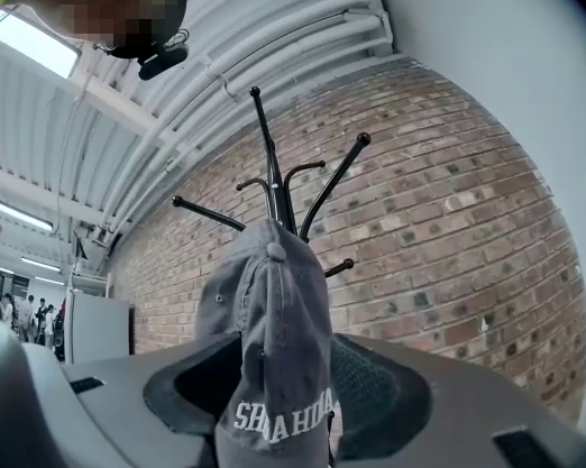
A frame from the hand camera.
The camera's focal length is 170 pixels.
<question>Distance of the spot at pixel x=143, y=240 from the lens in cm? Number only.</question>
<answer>135.4</answer>
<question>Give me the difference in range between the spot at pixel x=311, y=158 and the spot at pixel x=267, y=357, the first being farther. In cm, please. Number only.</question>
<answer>62.7</answer>
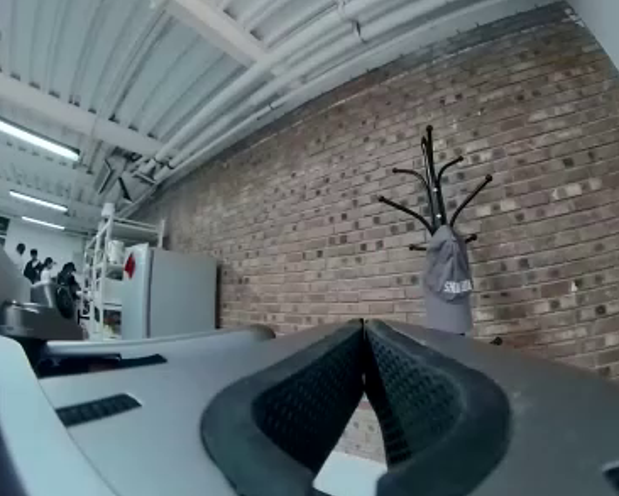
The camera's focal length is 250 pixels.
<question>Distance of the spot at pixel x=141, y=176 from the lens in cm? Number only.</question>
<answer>286.0</answer>
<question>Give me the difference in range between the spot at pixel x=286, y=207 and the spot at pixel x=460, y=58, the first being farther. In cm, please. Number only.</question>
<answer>68.3</answer>
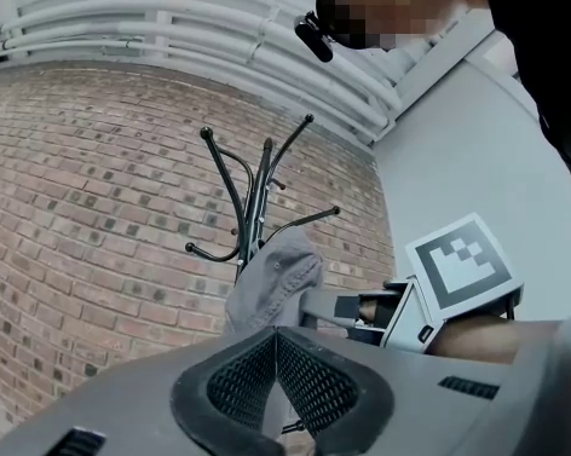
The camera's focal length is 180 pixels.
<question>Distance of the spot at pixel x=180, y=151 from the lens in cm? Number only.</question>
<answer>67.4</answer>
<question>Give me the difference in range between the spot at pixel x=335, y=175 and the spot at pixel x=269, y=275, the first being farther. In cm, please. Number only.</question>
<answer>88.1</answer>
